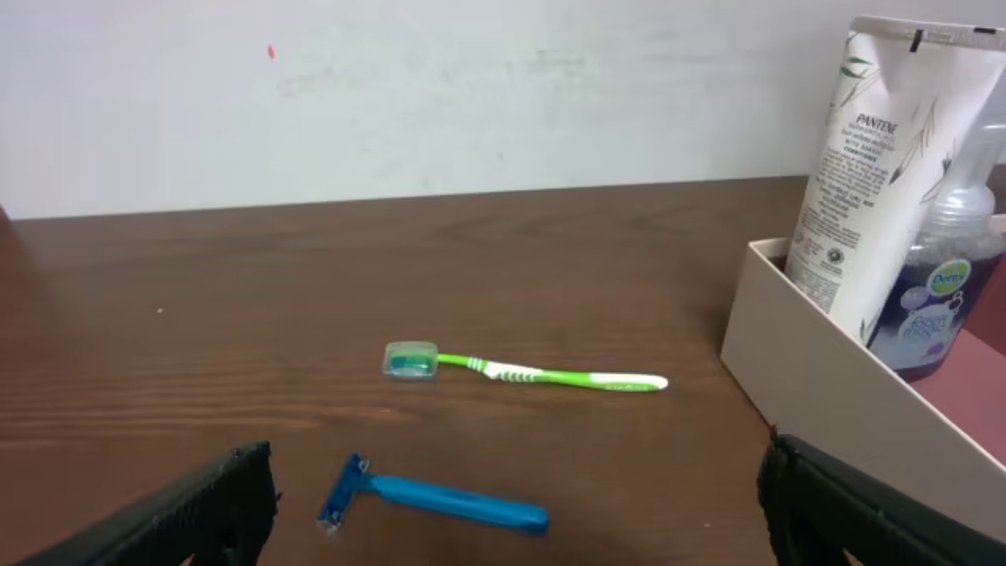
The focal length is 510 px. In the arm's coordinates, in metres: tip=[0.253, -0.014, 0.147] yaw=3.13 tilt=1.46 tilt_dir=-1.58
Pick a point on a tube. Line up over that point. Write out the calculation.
Tube: pixel (920, 71)
Where the gripper would land: below the image
Error right in the image ≈ 0.173 m
Error up in the image ≈ 0.164 m
Image right, in the arm's axes = (cos(yaw), sin(yaw)) = (cos(3.13), sin(3.13)) = (-1.000, 0.012)
Image up, in the arm's axes = (-sin(yaw), cos(yaw)) = (-0.012, -1.000)
Move = error right × image right + error up × image up = 0.173 × (-1.000, 0.012) + 0.164 × (-0.012, -1.000) = (-0.175, -0.162) m
Target = tip + move = (0.253, -0.014) + (-0.175, -0.162) = (0.078, -0.176) m
Distance to move = √((-0.175)² + (-0.162)²) = 0.238 m
Lined up before moving (within 0.02 m)? 0.238 ≥ 0.02, so no
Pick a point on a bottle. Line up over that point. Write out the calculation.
Bottle: pixel (954, 253)
Where the gripper would land: below the image
Error right in the image ≈ 0.238 m
Error up in the image ≈ 0.175 m
Image right, in the arm's axes = (cos(yaw), sin(yaw)) = (cos(3.13), sin(3.13)) = (-1.000, 0.012)
Image up, in the arm's axes = (-sin(yaw), cos(yaw)) = (-0.012, -1.000)
Move = error right × image right + error up × image up = 0.238 × (-1.000, 0.012) + 0.175 × (-0.012, -1.000) = (-0.240, -0.172) m
Target = tip + move = (0.253, -0.014) + (-0.240, -0.172) = (0.013, -0.186) m
Distance to move = √((-0.240)² + (-0.172)²) = 0.295 m
Lined up before moving (within 0.02 m)? 0.295 ≥ 0.02, so no
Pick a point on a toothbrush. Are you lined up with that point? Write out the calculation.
Toothbrush: pixel (414, 359)
Where the gripper would land: below the image
Error right in the image ≈ -0.064 m
Error up in the image ≈ 0.202 m
Image right, in the arm's axes = (cos(yaw), sin(yaw)) = (cos(3.13), sin(3.13)) = (-1.000, 0.012)
Image up, in the arm's axes = (-sin(yaw), cos(yaw)) = (-0.012, -1.000)
Move = error right × image right + error up × image up = -0.064 × (-1.000, 0.012) + 0.202 × (-0.012, -1.000) = (0.062, -0.203) m
Target = tip + move = (0.253, -0.014) + (0.062, -0.203) = (0.315, -0.217) m
Distance to move = √(0.062² + (-0.203)²) = 0.212 m
Lined up (within 0.02 m)? 0.212 ≥ 0.02, so no
